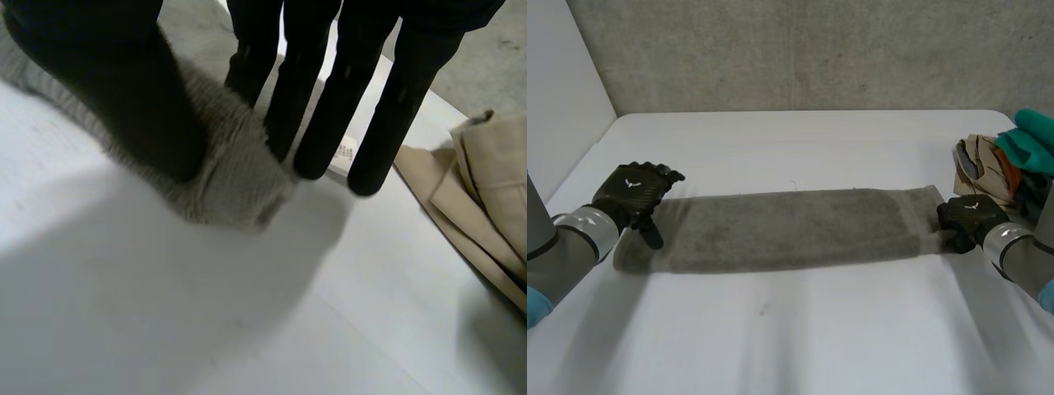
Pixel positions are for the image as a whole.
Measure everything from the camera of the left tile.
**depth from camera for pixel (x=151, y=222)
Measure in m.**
~0.112 m

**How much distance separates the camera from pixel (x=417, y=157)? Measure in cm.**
~22.8 cm

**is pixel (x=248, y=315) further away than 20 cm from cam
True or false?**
false

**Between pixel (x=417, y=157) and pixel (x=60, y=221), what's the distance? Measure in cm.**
~21.9 cm

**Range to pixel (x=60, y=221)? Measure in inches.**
~3.8 in

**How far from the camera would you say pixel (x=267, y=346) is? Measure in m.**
~0.100 m

